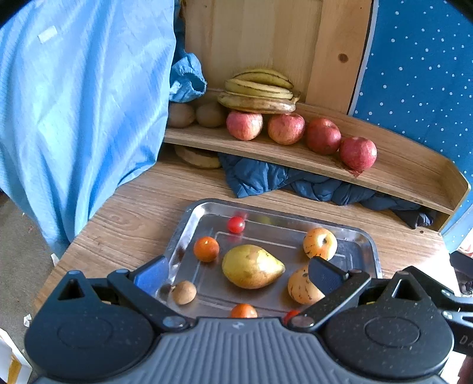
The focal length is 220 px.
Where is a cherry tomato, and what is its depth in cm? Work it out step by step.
Location: (236, 224)
Edges: (236, 216), (236, 234)
Size in pixels = 234 - 216 = 18 px
True size: about 2.6 cm
Distance from the camera = focal length * true size / size in pixels = 220 * 2.6 / 18 = 31.8 cm
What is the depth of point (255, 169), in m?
0.37
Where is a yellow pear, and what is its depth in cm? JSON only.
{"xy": [251, 266], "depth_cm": 22.4}
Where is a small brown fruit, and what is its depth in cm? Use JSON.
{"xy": [184, 292], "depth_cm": 22.2}
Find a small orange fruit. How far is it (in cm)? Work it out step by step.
Location: (206, 248)
Edges: (193, 245), (219, 253)
Size in pixels = sqrt((219 - 193)^2 + (253 - 245)^2) = 27 px
True size: about 3.3 cm
Distance from the camera = focal length * true size / size in pixels = 220 * 3.3 / 27 = 26.9 cm
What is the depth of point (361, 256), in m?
0.30
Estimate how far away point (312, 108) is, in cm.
37.2
